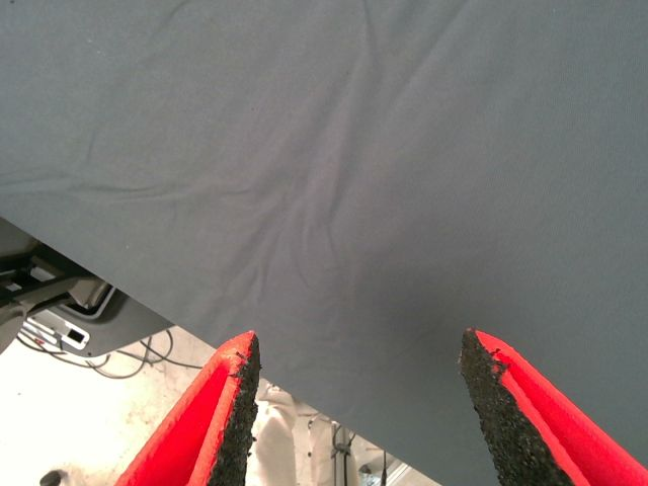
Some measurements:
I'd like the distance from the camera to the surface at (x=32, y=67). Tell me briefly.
0.273 metres from the camera.

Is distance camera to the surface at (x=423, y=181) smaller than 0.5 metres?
yes

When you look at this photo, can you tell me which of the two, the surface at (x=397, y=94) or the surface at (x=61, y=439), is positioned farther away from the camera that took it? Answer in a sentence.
My answer is the surface at (x=61, y=439).

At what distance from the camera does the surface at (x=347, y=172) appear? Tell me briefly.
Depth: 0.297 metres.

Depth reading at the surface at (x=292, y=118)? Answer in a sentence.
It's about 0.285 metres away.

